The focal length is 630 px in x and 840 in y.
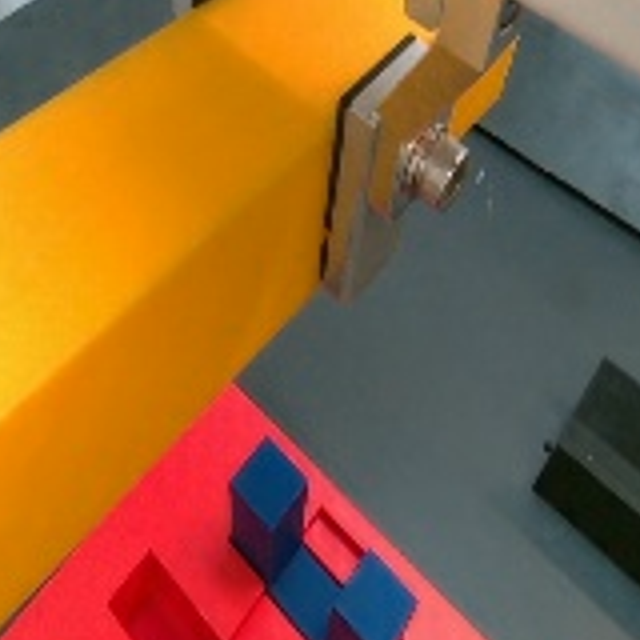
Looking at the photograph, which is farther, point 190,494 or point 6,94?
point 6,94

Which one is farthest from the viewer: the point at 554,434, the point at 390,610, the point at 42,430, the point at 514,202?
the point at 514,202

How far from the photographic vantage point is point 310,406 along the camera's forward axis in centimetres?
48.3

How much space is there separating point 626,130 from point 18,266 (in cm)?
61.0

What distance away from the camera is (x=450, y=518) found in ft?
1.476

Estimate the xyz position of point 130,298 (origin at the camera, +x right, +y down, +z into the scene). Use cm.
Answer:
(-2.7, -0.2, 8.7)

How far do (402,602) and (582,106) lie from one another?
1.446ft

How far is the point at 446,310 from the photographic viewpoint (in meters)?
0.538

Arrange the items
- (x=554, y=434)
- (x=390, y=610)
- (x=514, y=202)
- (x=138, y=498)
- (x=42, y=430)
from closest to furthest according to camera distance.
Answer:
(x=42, y=430) < (x=390, y=610) < (x=138, y=498) < (x=554, y=434) < (x=514, y=202)

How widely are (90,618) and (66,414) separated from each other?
11.57 inches

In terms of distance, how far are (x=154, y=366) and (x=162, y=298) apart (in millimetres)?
10

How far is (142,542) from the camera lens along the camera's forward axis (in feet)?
1.187

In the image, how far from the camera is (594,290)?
56.2cm

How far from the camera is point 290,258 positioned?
4.75 inches

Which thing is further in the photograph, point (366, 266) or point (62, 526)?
point (366, 266)

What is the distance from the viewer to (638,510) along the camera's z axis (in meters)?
0.410

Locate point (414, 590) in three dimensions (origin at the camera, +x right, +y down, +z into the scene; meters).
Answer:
(0.053, 0.116, 0.366)

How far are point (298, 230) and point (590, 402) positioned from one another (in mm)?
422

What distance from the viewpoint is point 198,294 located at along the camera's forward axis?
10.0cm

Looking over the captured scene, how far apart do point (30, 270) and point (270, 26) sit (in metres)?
0.063

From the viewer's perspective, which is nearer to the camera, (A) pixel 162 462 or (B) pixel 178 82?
(B) pixel 178 82

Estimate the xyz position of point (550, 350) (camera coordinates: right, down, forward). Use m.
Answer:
(0.183, 0.018, 0.528)

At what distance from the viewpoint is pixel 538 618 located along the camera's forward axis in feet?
1.385
